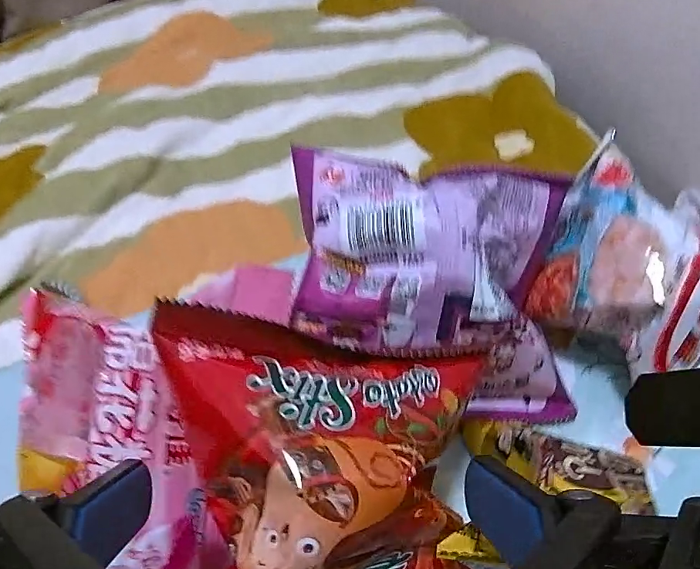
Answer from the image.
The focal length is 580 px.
From the lens, pixel [384, 36] is about 0.866 metres away.
The estimated depth of pixel [339, 369] from the camera is 0.168 metres.
In camera coordinates, pixel [392, 445] has a depth of 0.153 metres.
Pixel [531, 332] is at a depth of 0.231 metres.
Looking at pixel [635, 410] and pixel [495, 190], what sits nearer the lens is pixel [635, 410].
The distance of pixel [392, 445] from pixel [384, 36] is about 0.839 metres.
Seen from the camera, pixel [183, 200] lies at a depth of 0.617 metres.
